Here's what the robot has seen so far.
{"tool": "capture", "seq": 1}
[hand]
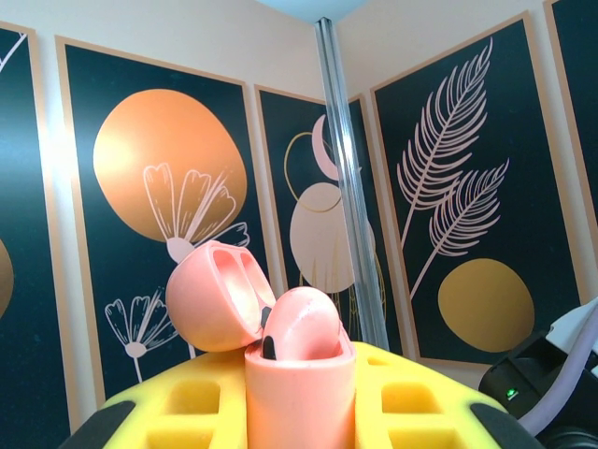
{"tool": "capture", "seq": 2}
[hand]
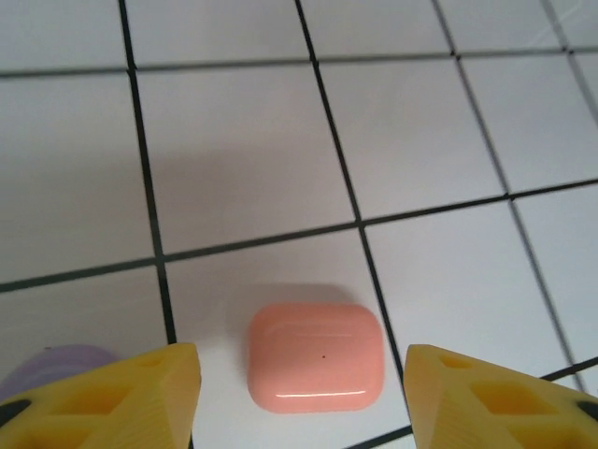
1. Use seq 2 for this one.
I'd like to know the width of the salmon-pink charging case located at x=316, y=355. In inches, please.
2.3 inches wide.
